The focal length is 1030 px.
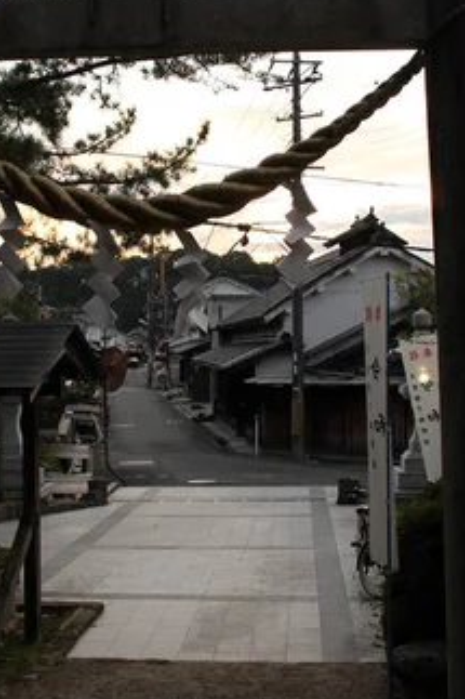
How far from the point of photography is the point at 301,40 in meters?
5.90

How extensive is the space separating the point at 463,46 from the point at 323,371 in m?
29.3

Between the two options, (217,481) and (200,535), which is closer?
(200,535)

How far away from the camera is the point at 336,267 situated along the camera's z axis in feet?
122

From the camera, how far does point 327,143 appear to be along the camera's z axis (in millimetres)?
5343

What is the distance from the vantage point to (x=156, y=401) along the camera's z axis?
70.2 m

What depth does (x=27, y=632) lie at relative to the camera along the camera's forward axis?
9.82 meters

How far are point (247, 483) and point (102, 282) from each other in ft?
70.8

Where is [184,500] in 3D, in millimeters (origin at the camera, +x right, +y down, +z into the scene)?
(-1015, 3176, 22112)

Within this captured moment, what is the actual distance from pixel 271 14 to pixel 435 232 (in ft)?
5.24

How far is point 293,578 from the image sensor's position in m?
13.1

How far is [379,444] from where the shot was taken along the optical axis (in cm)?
823

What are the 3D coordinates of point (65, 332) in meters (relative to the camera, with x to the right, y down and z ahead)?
(-1.75, -0.18, 10.76)

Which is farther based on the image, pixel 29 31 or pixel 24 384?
pixel 24 384

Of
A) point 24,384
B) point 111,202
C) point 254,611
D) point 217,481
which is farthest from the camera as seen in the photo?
point 217,481

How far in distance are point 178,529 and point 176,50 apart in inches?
499

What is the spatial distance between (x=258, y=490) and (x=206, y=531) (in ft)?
23.6

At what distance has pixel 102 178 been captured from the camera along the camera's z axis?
12.7 metres

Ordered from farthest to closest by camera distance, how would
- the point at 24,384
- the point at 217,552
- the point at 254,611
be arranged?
the point at 217,552, the point at 254,611, the point at 24,384

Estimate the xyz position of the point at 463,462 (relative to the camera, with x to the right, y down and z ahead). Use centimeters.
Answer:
(125, 60, 569)

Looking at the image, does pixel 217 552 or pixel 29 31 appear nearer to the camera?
pixel 29 31

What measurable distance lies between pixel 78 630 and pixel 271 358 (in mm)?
27663

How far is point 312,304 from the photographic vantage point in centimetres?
3863
